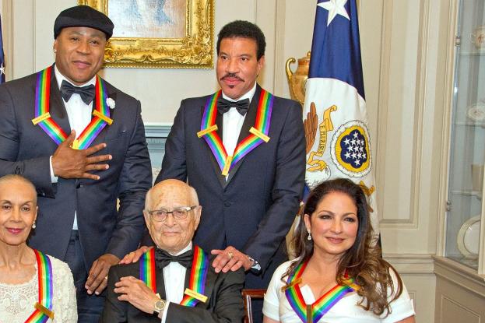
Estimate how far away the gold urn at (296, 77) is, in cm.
433.6
